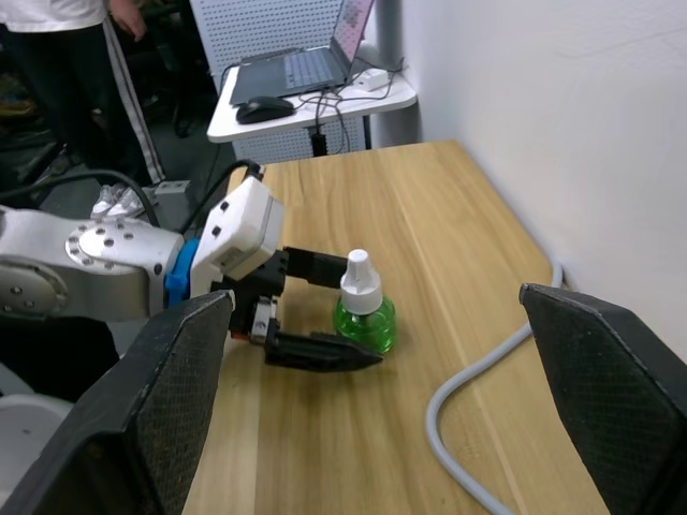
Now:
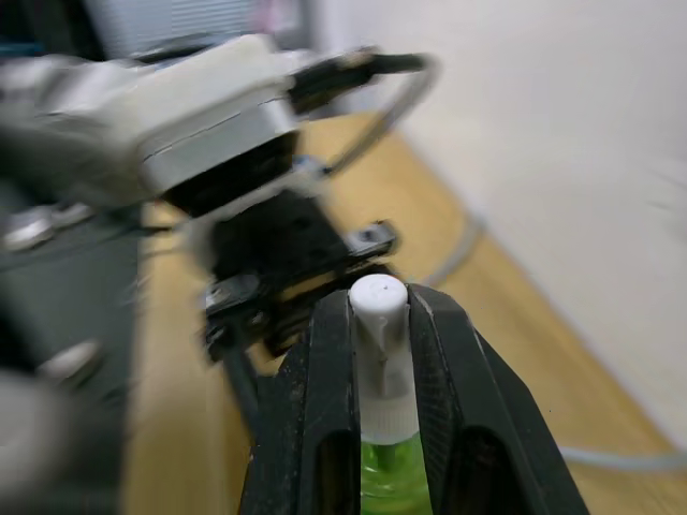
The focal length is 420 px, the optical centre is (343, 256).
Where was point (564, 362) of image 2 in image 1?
hidden
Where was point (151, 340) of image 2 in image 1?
hidden
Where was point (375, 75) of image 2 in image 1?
moved
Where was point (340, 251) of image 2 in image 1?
moved
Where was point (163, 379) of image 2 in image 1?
hidden
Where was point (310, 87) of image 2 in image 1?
moved
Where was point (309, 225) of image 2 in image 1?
moved
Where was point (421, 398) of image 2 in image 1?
on the gripper
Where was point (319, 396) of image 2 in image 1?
on the gripper
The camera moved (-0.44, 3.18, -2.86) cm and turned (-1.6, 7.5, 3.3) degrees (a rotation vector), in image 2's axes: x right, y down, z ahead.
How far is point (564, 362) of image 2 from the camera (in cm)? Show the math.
Match in image 1: hidden, so can't triangulate
Depth ≈ 25.8 cm
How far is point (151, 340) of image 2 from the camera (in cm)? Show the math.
Match in image 1: hidden, so can't triangulate
Depth ≈ 30.0 cm
